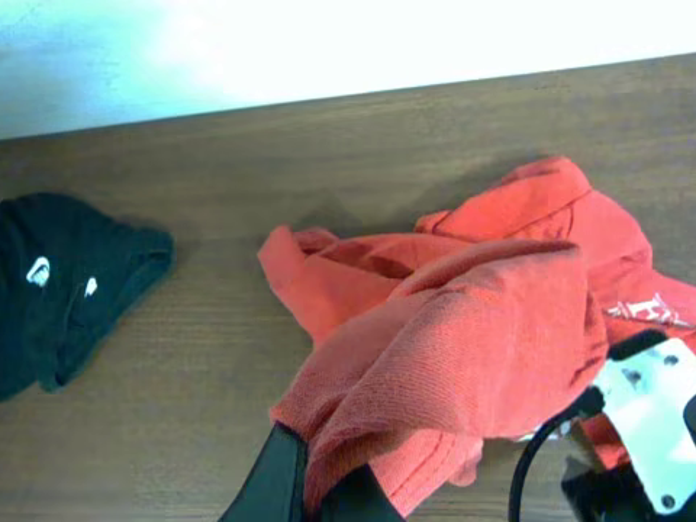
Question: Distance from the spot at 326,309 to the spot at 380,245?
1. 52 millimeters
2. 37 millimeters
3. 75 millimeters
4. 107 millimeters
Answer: 3

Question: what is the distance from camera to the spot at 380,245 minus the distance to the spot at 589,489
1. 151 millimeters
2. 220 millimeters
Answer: 1

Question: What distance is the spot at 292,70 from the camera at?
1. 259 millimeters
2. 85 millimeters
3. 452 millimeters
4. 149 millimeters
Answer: 3

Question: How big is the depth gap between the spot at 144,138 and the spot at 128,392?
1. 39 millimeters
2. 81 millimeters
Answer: 2

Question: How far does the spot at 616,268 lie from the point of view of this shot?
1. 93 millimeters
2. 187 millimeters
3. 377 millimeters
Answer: 3

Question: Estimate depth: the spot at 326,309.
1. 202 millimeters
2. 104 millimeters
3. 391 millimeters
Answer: 3

